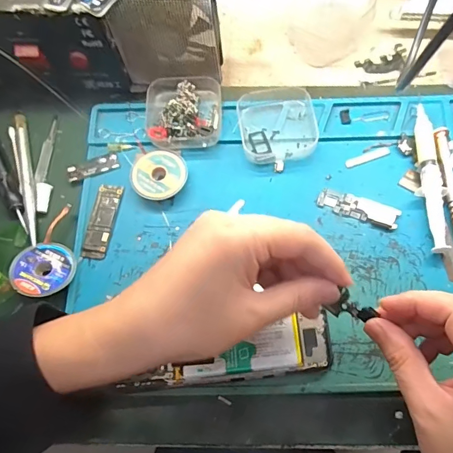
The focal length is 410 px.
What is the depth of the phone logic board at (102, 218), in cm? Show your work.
Endpoints: (112, 185), (91, 259)
Actual span ≈ 6.2 cm
Apparent span = √((112 - 91)² + (259 - 185)²) = 77 px
Depth = focal length × actual span / apparent span = 410 × 6.2 / 77 = 33.0 cm
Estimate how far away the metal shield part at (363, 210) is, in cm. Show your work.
Endpoints: (318, 196), (397, 220)
Actual span ≈ 6.6 cm
Apparent span = √((397 - 318)² + (220 - 196)²) = 83 px
Depth = focal length × actual span / apparent span = 410 × 6.6 / 83 = 32.6 cm
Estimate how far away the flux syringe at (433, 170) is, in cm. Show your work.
Endpoints: (417, 105), (443, 253)
Actual span ≈ 12.1 cm
Apparent span = √((443 - 417)² + (253 - 105)²) = 150 px
Depth = focal length × actual span / apparent span = 410 × 12.1 / 150 = 33.1 cm
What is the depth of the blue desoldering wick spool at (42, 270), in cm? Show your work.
Endpoints: (8, 270), (75, 270)
Actual span ≈ 5.2 cm
Apparent span = 75 - 8 = 67 px
Depth = focal length × actual span / apparent span = 410 × 5.2 / 67 = 31.8 cm
